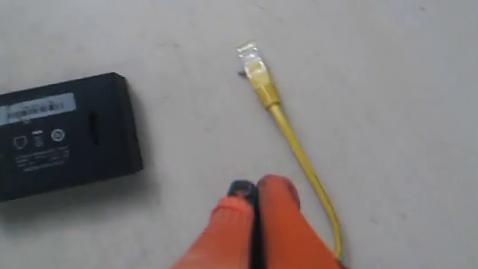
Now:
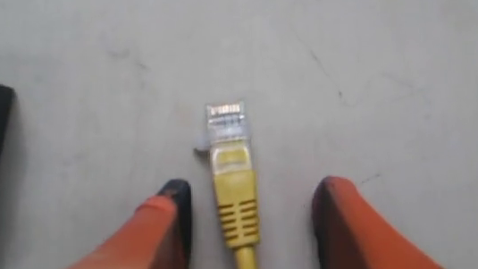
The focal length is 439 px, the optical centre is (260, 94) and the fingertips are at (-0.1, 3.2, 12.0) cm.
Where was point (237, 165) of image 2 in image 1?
[258, 70]
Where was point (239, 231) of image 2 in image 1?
[267, 97]
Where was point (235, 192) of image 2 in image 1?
[260, 81]
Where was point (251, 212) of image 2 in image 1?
[270, 87]
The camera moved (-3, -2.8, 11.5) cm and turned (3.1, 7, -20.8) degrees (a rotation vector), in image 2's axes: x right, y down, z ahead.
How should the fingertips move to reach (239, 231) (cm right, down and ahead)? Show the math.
Match in image 1: (267, 97)
Lens distortion: small
With the camera's turn undone = (267, 97) rotated by (-3.1, -7, 20.8) degrees = (208, 113)
Parallax in y = 113 - 231 = -118 px
Pixels from centre = 113 - 94 = 19 px
Depth = (focal length × move down - pixels from centre × move ahead) / parallax = (439 × (-2.8) - 19 × 11.5) / (-118) = (-1229.2 - 218.5) / (-118) = -1447.7 / (-118) = 12.3 cm
Right of the camera = (x - centre x) × depth / focal length = (239 - 260) × 12.3 / 439 = -0.6 cm
Down from the camera = (y - centre y) × depth / focal length = (231 - 94) × 12.3 / 439 = 3.8 cm
From the fingertips = (right, down, depth) - fingertips = (-0.6, 3.8, 12.3) - (-0.1, 3.2, 12.0) = (-0.5, 0.6, 0.3) cm
Would closing now pinch that exact spot? yes
